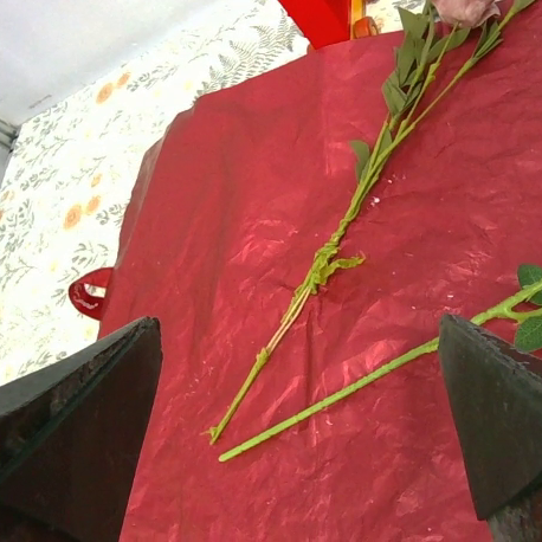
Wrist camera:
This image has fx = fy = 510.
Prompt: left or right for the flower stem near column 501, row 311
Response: right

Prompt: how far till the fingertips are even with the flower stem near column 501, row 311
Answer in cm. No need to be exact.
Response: ~8 centimeters

